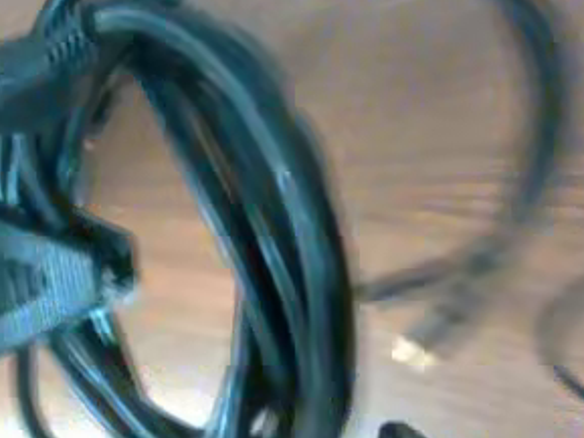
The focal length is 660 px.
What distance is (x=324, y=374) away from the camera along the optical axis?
0.125 m

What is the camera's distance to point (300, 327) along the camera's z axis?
0.126m

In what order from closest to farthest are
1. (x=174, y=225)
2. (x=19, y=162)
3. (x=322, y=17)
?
(x=19, y=162) < (x=322, y=17) < (x=174, y=225)

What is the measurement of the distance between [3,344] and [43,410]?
1.965 feet

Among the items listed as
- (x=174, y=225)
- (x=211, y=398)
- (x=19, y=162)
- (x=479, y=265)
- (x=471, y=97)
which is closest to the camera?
(x=19, y=162)

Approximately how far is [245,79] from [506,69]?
351 millimetres

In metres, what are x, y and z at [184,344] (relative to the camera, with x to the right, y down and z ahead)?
(-0.094, 0.109, 0.565)

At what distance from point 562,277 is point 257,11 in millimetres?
390

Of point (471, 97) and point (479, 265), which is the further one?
point (471, 97)

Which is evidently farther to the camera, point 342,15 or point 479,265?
point 342,15

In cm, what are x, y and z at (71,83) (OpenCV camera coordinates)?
(-5.0, -3.1, 14.3)

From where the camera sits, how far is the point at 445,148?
448 millimetres

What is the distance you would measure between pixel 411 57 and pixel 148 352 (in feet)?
1.107

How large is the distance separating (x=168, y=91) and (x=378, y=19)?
1.366ft

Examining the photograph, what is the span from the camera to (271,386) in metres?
0.133

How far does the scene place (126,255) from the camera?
162 millimetres

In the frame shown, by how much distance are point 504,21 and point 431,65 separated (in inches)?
2.07

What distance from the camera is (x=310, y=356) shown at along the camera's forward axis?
0.411 ft

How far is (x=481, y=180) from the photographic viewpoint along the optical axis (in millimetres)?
423

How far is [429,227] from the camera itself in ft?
1.437

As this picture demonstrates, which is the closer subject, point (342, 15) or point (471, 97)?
point (471, 97)

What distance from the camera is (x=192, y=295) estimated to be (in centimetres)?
57.7

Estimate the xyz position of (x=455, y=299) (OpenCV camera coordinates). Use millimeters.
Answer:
(93, 47, 411)
